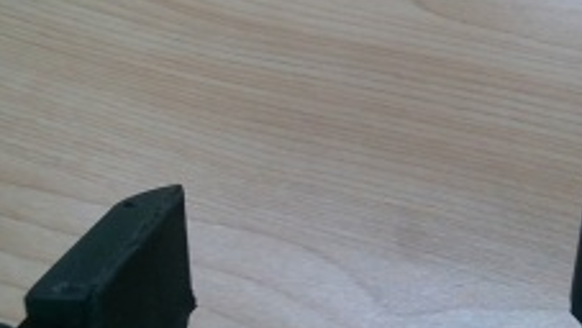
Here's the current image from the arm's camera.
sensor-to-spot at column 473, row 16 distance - 188 mm
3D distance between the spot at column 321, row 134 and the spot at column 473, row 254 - 59 mm
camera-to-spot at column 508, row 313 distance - 136 mm
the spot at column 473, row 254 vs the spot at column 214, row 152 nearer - the spot at column 473, row 254
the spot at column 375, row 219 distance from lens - 156 mm
